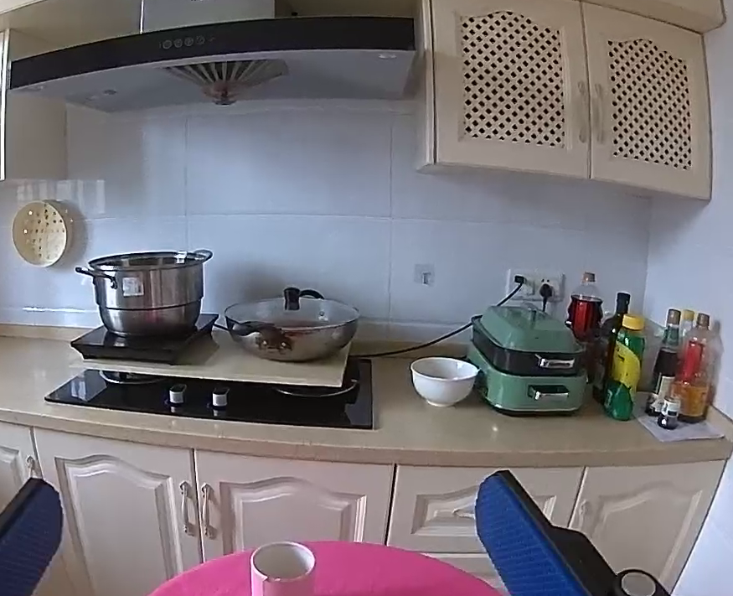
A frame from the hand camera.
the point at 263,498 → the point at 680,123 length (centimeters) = 134.2
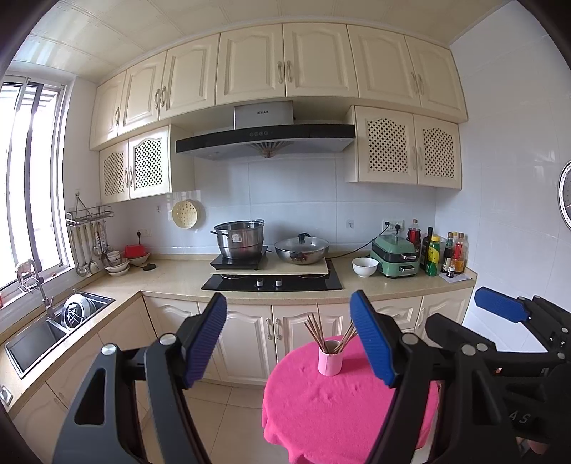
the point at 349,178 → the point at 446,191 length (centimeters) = 77.9
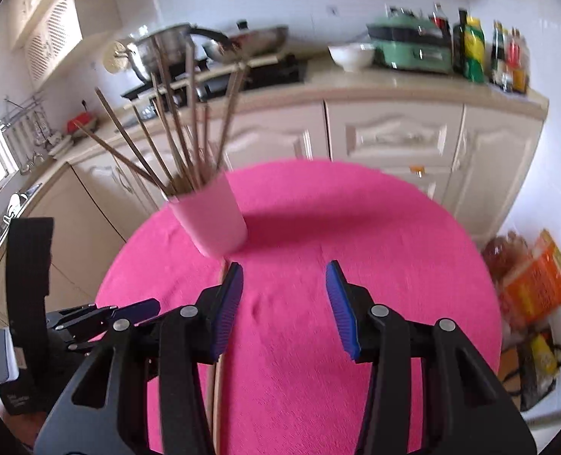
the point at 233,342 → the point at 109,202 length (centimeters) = 114.6
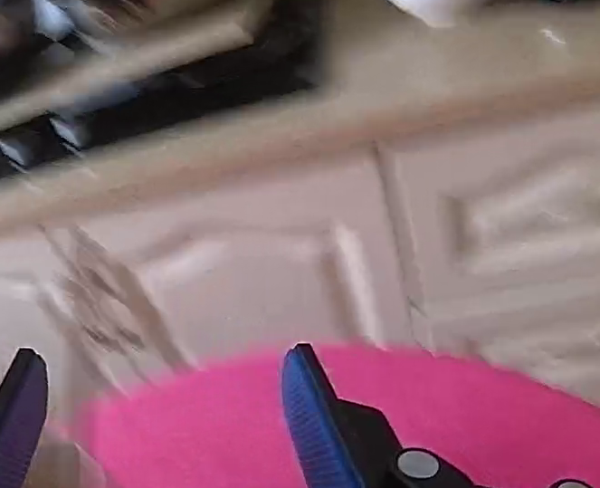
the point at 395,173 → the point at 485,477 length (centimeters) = 32.1
